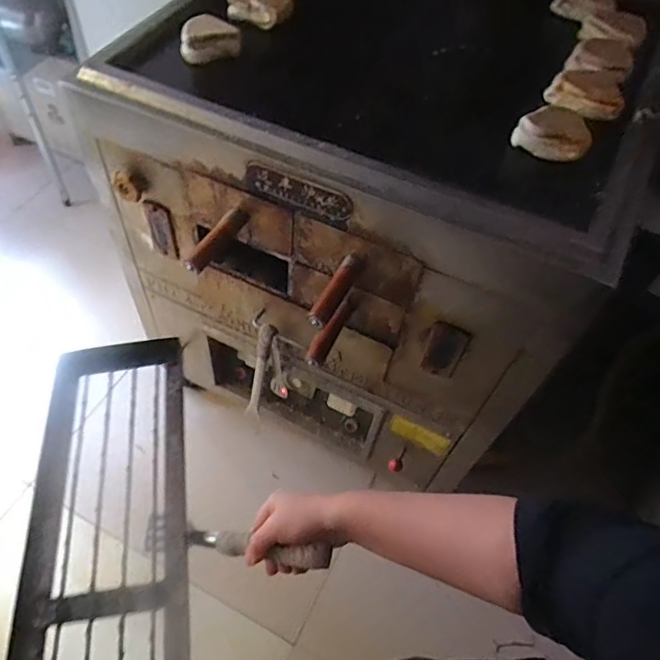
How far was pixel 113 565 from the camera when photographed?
553mm

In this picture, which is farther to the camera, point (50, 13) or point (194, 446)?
point (50, 13)

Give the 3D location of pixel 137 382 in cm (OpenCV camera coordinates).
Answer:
(-27.0, 7.4, 72.6)

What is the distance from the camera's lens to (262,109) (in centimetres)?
83.9

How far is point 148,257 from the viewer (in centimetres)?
111.7

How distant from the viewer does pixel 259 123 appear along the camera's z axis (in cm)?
77.1

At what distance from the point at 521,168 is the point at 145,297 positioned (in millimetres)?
826

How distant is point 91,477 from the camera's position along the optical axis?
0.626 m

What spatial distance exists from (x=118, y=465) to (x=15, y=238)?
6.226ft

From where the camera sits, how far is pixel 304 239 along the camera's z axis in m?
0.851

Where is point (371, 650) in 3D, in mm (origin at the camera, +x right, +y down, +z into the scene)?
(94, 735, 1178)

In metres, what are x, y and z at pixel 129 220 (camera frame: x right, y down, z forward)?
(-0.393, -0.210, 1.043)

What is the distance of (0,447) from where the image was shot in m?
2.178

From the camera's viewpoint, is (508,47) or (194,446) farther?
(194,446)

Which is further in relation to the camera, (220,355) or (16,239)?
(16,239)

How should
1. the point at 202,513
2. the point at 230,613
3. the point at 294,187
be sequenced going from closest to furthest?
the point at 294,187 → the point at 230,613 → the point at 202,513

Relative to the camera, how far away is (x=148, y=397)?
2.316ft

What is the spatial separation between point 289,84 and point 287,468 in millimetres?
996

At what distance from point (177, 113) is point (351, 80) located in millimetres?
273

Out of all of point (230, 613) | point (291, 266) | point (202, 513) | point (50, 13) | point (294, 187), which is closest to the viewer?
point (294, 187)

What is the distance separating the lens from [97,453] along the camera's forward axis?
0.648m

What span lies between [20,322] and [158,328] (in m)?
1.251

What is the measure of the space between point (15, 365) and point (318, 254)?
73.52 inches
